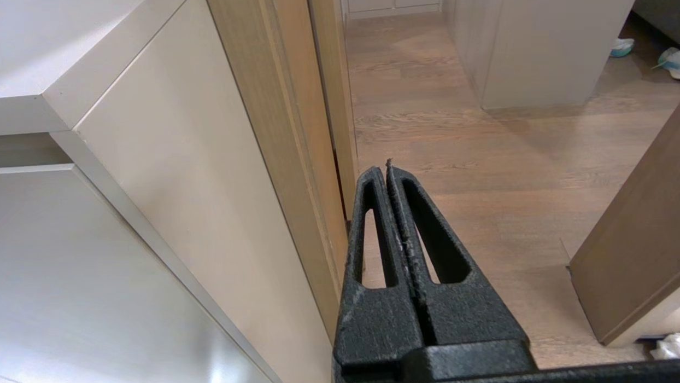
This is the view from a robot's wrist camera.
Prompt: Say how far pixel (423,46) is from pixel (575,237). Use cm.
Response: Estimated: 142.9 cm.

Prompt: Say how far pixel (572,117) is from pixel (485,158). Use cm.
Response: Estimated: 50.9 cm.

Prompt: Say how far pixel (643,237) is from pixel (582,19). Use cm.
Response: Estimated: 99.0 cm.

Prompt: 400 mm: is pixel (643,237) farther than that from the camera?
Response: yes

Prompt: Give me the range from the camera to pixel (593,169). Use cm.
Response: The depth is 136.5 cm.

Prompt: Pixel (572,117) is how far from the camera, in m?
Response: Pixel (572,117) sits about 1.577 m away.

